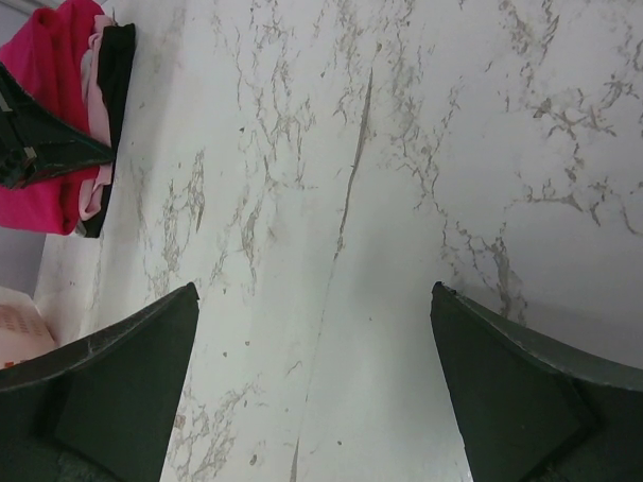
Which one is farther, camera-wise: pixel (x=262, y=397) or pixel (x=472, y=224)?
That's pixel (x=262, y=397).
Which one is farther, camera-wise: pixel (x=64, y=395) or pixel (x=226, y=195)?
That's pixel (x=226, y=195).
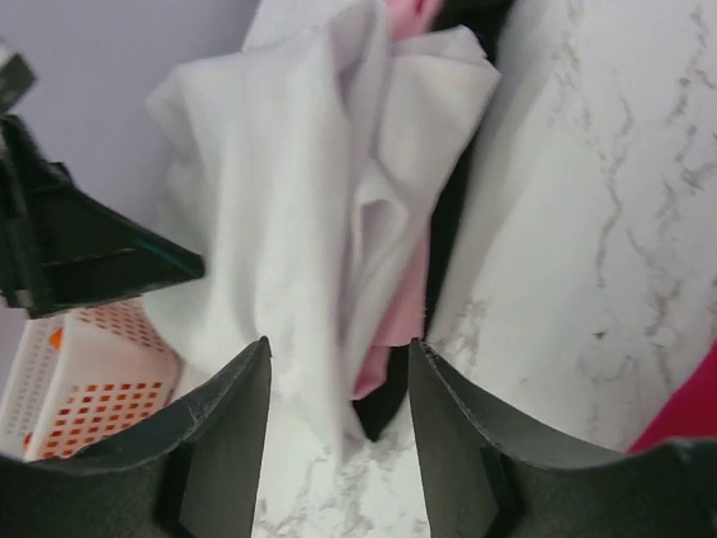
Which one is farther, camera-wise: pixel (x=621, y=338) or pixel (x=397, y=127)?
That's pixel (x=397, y=127).
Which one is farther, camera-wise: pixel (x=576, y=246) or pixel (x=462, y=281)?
That's pixel (x=462, y=281).
